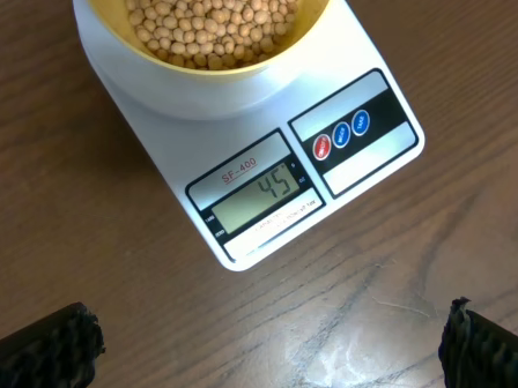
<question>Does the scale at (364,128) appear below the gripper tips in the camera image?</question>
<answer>no</answer>
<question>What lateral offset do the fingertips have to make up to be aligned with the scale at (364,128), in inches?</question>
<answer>right: 2.2</answer>
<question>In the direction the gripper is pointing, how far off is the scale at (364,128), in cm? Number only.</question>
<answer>15.6</answer>
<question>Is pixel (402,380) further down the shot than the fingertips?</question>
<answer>yes</answer>
